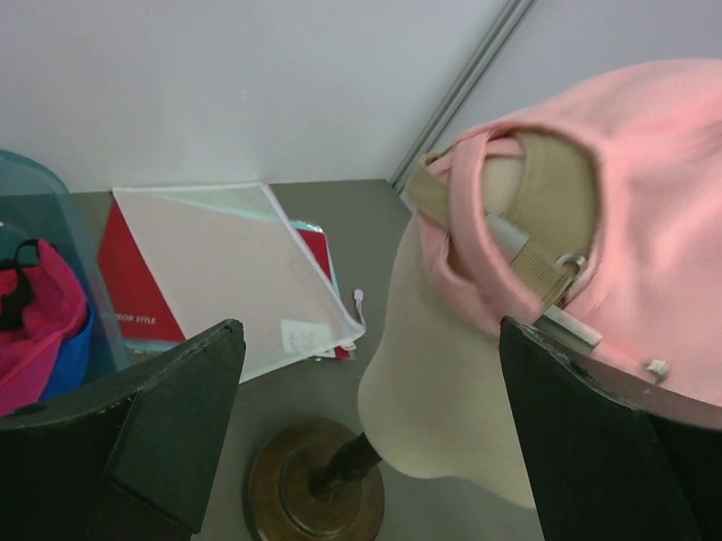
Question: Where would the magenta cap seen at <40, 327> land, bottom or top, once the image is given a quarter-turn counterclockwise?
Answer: bottom

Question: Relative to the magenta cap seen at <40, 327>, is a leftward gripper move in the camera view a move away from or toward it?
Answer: toward

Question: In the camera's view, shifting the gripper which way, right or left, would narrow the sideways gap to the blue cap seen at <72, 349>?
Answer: left

